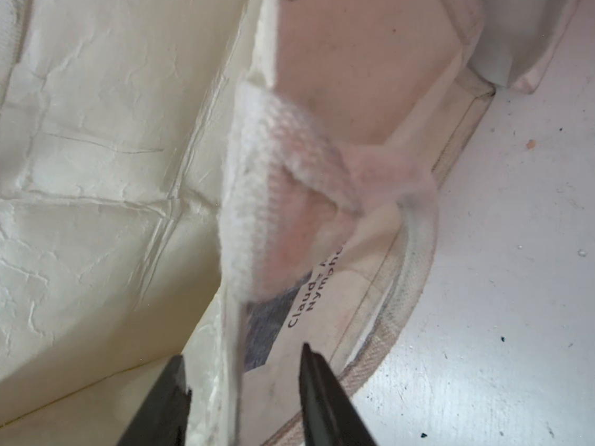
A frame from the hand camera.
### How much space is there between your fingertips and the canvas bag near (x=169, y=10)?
7.0 inches

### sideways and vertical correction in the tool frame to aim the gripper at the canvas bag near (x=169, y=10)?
1.9 inches to the left, 3.0 inches up

